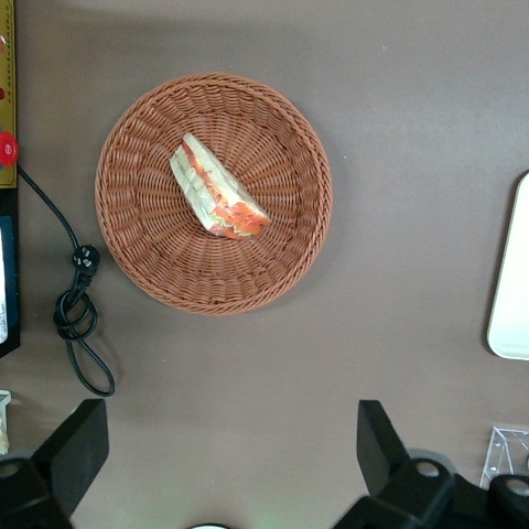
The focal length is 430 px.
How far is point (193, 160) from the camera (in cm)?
50.1
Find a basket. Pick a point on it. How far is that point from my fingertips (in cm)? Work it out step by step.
Where the fingertips would meet: pixel (235, 407), depth: about 16.3 cm
Basket: pixel (150, 247), depth: about 57.7 cm
Forward = object depth - fingertip depth = 57.7 - 16.3 = 41.4 cm
Right of the fingertips: about -14.6 cm
Down from the fingertips: about -8.3 cm
Total distance = sqrt(forward^2 + right^2 + down^2) = sqrt(41.4^2 + (-14.6)^2 + (-8.3)^2) = 44.7 cm
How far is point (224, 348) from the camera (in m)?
0.620
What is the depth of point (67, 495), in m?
0.119
